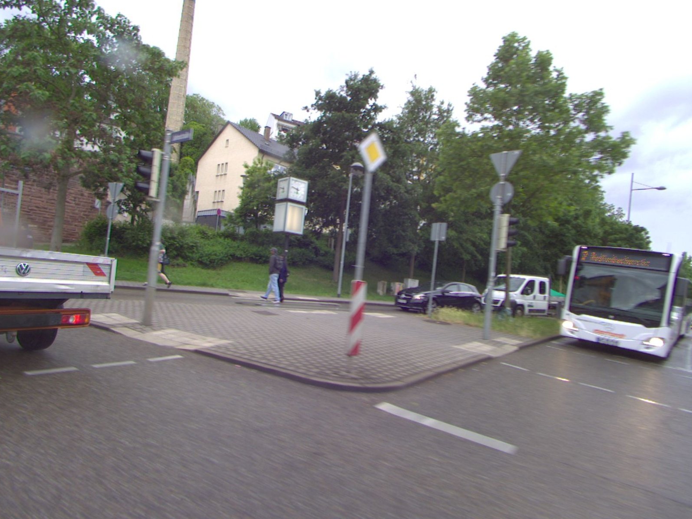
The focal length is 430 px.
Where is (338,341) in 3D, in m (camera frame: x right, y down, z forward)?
(-0.15, 1.54, 8.35)

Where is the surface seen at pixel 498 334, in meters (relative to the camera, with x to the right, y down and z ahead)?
(4.45, 2.12, 12.52)

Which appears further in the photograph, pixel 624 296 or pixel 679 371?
pixel 624 296

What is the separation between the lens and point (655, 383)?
872 cm

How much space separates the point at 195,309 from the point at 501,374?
23.8ft

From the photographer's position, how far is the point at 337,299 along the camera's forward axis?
19.8m

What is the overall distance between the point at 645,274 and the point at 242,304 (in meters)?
11.6

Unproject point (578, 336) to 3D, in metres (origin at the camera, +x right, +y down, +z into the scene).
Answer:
(6.60, 2.09, 12.14)

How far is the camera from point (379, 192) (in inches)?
902

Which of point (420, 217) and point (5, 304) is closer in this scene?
point (5, 304)

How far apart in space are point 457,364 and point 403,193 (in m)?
16.9

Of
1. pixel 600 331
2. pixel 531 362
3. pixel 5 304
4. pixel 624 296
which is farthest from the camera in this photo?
pixel 624 296

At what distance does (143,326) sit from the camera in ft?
25.1

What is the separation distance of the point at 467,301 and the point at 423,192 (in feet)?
36.2

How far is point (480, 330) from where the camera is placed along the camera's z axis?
13.0 m

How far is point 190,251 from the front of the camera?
992 inches

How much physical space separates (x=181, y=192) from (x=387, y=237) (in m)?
12.8

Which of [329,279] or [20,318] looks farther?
[329,279]

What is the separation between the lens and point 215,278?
2116 cm

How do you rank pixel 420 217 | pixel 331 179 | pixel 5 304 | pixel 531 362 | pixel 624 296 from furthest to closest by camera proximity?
pixel 420 217 → pixel 331 179 → pixel 624 296 → pixel 531 362 → pixel 5 304

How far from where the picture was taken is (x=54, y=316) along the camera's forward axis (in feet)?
15.6

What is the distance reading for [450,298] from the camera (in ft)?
59.0

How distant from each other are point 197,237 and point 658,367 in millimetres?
20655
